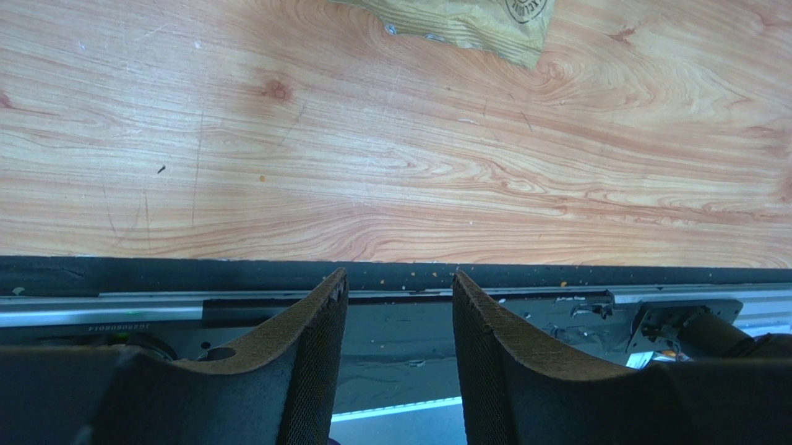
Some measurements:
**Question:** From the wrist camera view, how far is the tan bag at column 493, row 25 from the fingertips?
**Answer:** I'd put it at 7 in.

